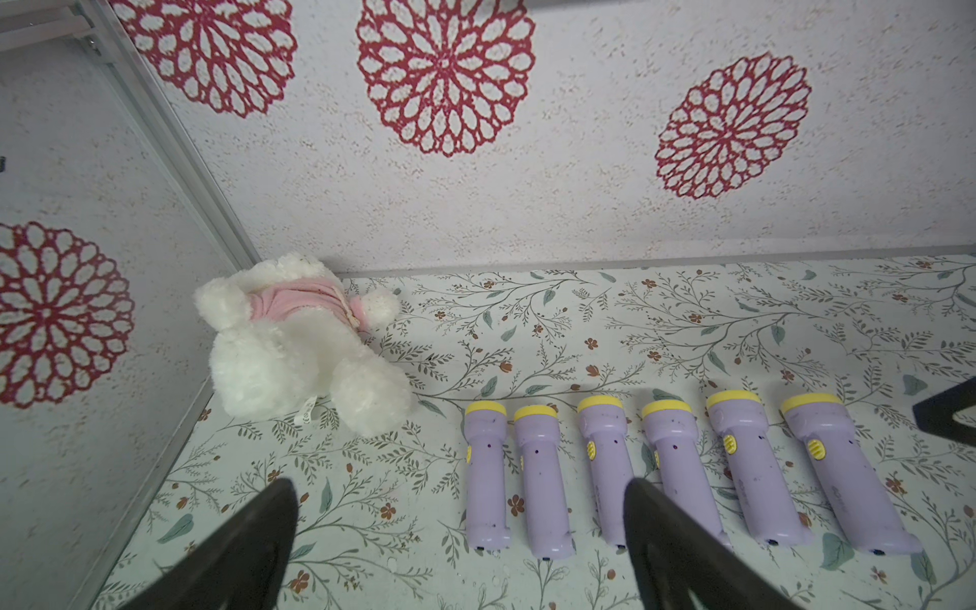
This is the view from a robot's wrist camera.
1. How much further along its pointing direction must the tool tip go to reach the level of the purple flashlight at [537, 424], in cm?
18.6 centimetres
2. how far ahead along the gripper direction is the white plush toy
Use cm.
16.9 centimetres
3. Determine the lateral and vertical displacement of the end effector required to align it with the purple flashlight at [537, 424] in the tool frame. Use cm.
Right 7.1 centimetres, down 16.5 centimetres
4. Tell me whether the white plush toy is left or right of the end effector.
Left
